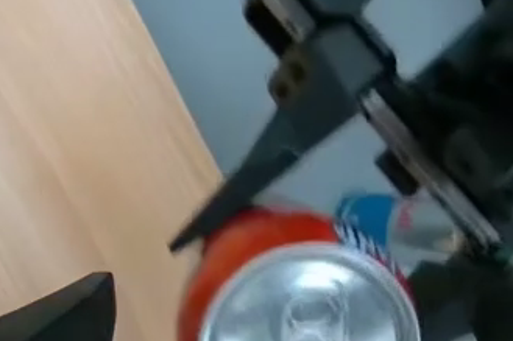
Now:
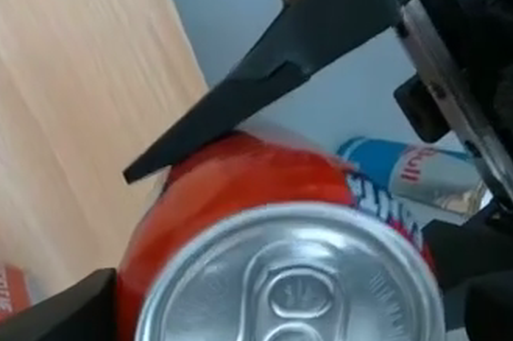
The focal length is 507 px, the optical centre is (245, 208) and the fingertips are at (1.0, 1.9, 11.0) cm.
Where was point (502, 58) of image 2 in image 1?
[444, 129]
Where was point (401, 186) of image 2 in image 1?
[398, 233]
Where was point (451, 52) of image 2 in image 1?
[408, 127]
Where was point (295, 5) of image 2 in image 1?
[285, 110]
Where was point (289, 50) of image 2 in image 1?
[283, 141]
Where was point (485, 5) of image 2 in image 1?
[425, 92]
